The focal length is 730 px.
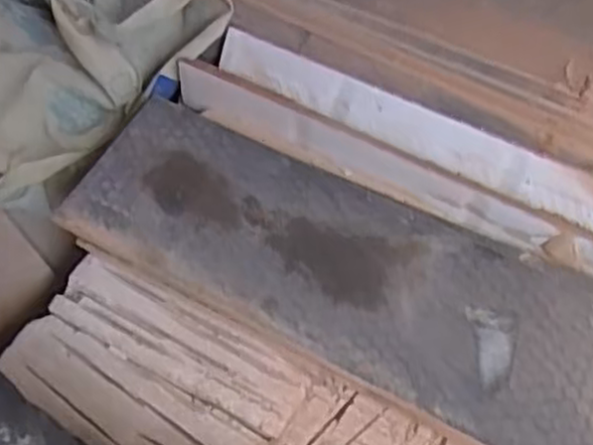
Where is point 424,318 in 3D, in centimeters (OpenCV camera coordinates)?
(8.4, 6.2, 47.8)

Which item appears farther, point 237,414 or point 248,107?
point 248,107

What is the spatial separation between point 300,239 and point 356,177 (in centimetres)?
8.4

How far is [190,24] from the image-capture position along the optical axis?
611 millimetres

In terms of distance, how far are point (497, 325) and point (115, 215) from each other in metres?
0.267

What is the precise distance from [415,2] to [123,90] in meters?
0.249

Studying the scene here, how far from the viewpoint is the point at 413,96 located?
1.830 ft

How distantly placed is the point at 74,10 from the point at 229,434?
13.74 inches

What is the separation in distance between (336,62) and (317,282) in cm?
18.9

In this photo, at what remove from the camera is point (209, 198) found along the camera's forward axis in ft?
1.705

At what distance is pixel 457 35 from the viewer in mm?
561

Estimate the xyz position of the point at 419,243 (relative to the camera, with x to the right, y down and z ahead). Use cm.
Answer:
(8.5, 1.5, 50.5)

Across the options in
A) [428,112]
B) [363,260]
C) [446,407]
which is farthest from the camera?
[428,112]

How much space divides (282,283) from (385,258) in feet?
0.239

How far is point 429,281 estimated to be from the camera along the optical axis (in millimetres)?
489

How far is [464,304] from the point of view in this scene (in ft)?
1.582

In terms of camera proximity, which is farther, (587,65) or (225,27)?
(225,27)

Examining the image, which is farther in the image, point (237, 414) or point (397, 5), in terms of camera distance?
point (397, 5)

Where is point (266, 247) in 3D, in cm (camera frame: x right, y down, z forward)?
(-2.0, 1.7, 49.9)

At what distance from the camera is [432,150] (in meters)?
0.563

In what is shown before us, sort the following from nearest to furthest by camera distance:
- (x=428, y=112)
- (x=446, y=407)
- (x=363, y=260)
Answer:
(x=446, y=407) < (x=363, y=260) < (x=428, y=112)

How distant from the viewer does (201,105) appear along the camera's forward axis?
59.3 cm

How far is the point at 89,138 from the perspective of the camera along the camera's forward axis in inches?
23.77
